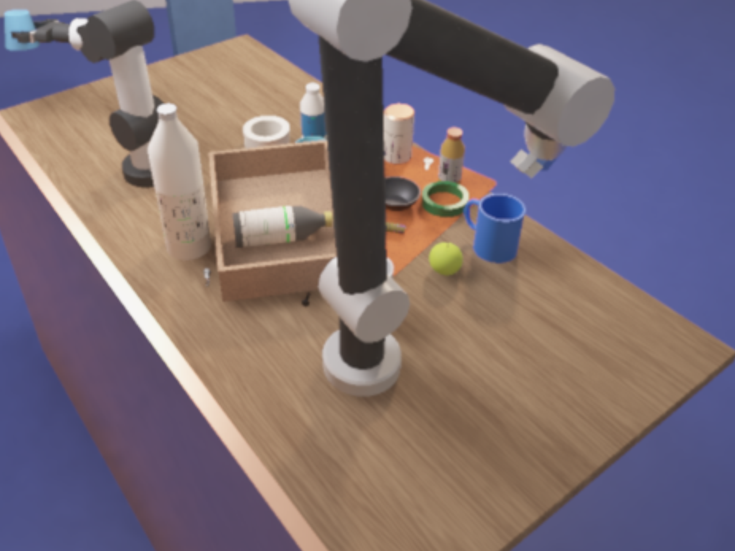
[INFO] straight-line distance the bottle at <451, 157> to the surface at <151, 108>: 64 cm.
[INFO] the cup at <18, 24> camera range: 161 cm.
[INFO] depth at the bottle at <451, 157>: 155 cm.
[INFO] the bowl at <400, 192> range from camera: 157 cm.
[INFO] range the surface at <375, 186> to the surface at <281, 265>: 41 cm.
